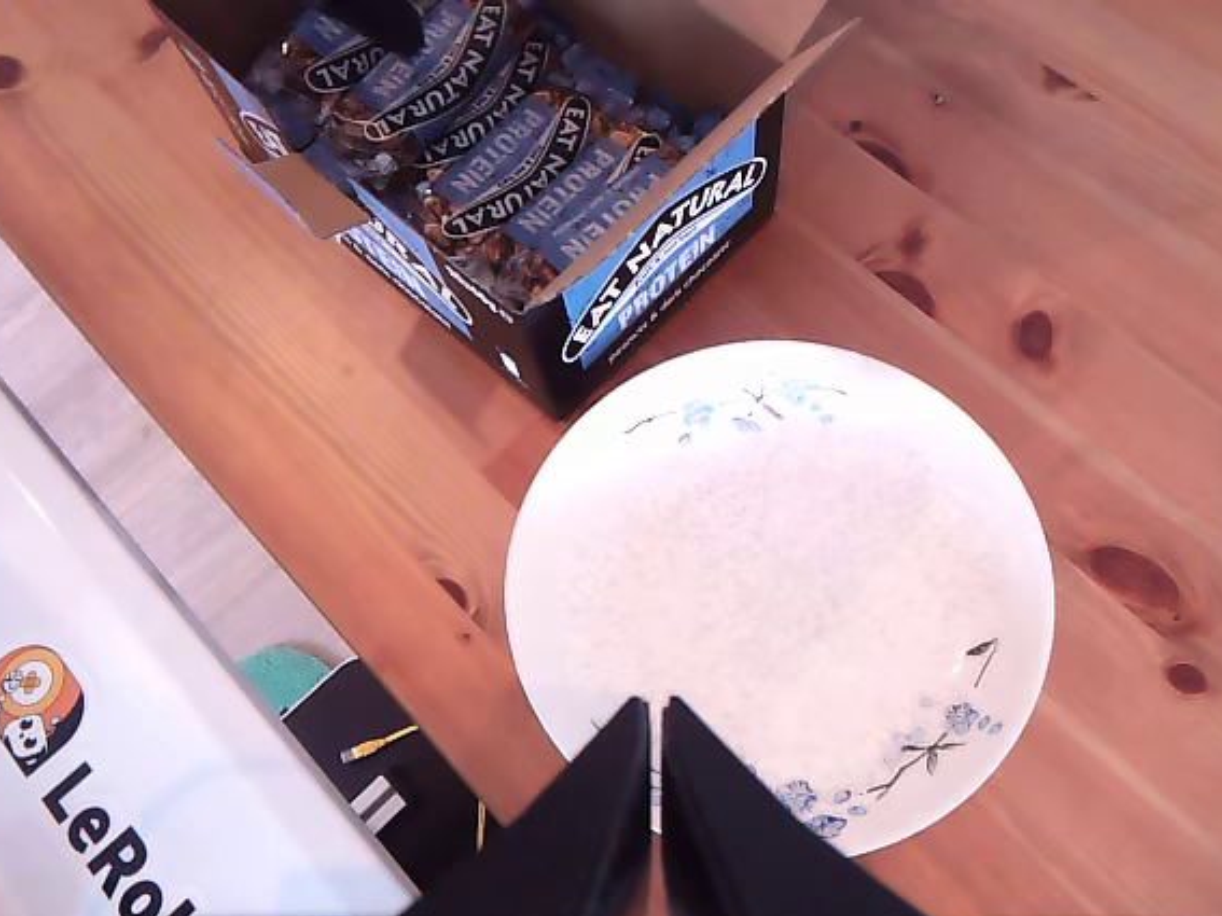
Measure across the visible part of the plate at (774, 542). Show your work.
Physical size ~ 19.3 cm
Opposite edges: (528, 493), (1046, 670)
Apparent size = sqrt((1046 - 528)**2 + (670 - 493)**2) = 547 px
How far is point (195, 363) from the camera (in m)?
0.446
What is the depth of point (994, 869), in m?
0.345
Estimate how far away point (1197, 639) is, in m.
0.368
